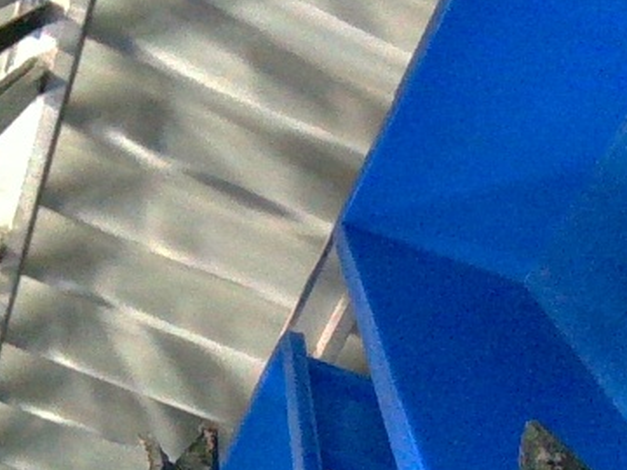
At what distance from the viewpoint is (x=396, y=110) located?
1.729ft

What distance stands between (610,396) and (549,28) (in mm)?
260

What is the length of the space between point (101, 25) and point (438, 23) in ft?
2.431

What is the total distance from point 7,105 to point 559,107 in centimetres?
69.2

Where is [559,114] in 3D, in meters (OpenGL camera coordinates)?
(0.185, 0.090, -0.528)

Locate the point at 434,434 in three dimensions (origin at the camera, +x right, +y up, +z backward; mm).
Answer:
(60, -99, -336)

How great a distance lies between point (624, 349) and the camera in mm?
460

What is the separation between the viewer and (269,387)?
60.5 cm

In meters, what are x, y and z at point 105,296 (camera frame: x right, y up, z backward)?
(-0.380, -0.114, -1.262)

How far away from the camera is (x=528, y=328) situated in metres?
0.510

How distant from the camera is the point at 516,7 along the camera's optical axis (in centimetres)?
49.6

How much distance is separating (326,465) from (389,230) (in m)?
0.195

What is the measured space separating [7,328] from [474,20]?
108.7 cm

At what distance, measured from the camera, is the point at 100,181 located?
1.187m

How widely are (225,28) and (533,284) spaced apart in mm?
706

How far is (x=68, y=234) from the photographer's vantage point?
1.221 metres

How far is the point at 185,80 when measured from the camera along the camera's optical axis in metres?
1.127

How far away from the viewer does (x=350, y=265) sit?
19.89 inches
